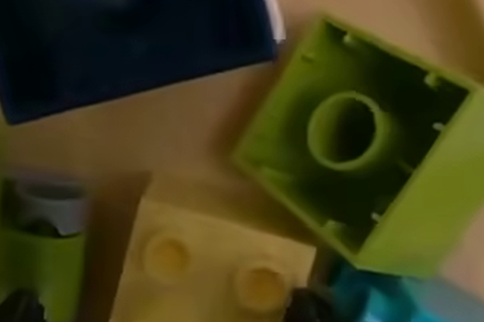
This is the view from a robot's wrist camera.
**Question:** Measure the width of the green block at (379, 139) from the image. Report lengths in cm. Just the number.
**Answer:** 4.0

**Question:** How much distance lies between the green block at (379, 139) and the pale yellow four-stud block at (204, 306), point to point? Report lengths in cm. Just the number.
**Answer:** 4.3

